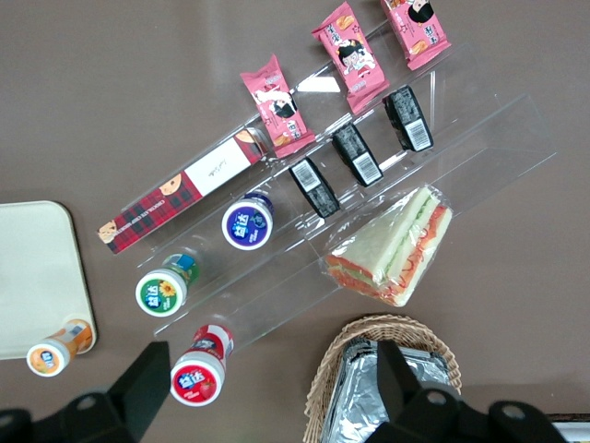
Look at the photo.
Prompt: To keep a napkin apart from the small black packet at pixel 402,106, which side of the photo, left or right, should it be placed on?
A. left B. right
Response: A. left

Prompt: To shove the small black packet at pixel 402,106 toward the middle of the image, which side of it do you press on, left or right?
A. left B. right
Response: B. right

